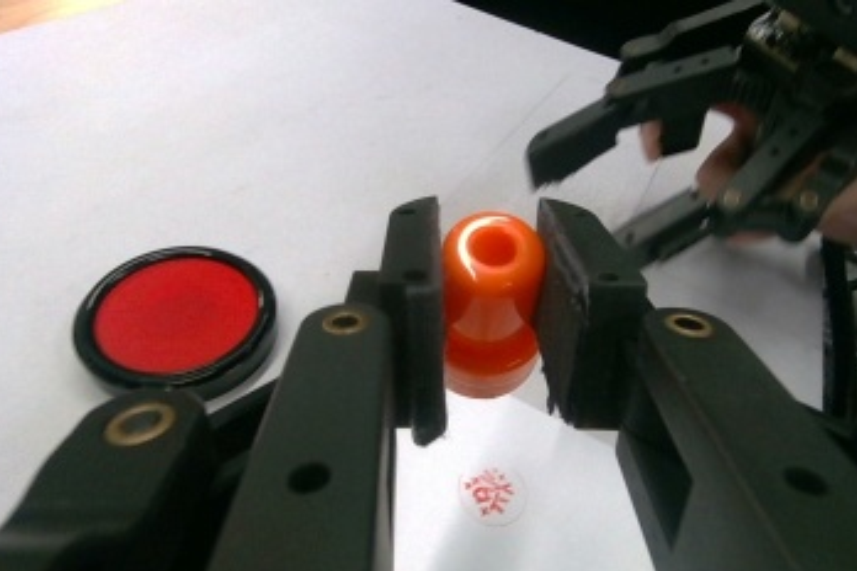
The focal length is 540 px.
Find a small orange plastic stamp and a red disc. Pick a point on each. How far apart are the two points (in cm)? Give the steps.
Small orange plastic stamp: at (491, 244), depth ≈ 10.3 cm
Red disc: at (176, 313), depth ≈ 19.4 cm
Difference across the image ≈ 10.9 cm
Depth difference = 19.4 - 10.3 = 9.1 cm
Total distance = sqrt(difference across the image^2 + depth difference^2) = sqrt(10.9^2 + 9.1^2) = 14.2 cm
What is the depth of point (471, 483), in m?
0.181
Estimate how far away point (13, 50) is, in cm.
31.5
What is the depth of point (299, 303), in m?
0.221
